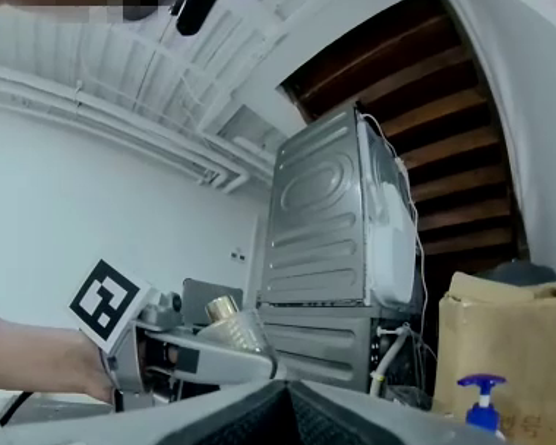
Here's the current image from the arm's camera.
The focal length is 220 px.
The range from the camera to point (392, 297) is 59 cm.
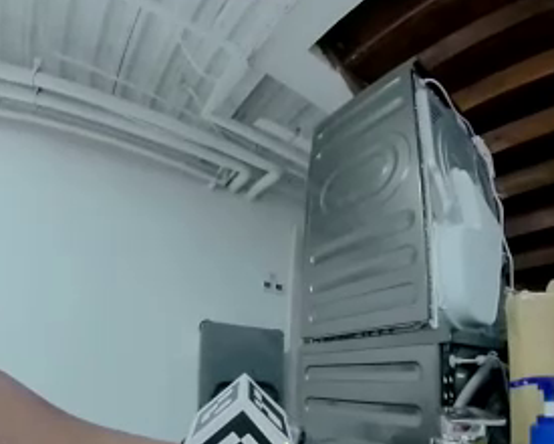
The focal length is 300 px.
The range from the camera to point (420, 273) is 61 cm.
